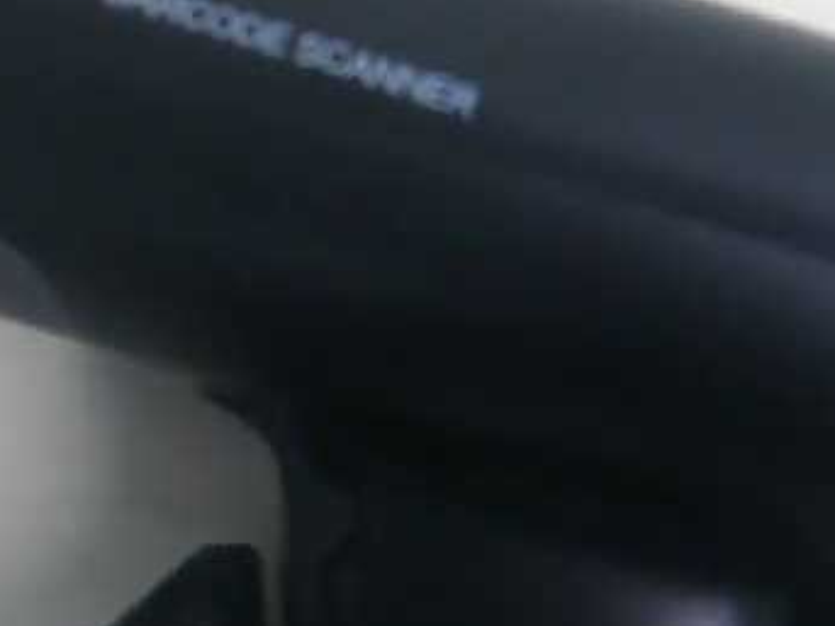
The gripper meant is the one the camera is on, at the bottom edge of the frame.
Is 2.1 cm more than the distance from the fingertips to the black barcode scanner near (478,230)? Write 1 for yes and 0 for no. 0
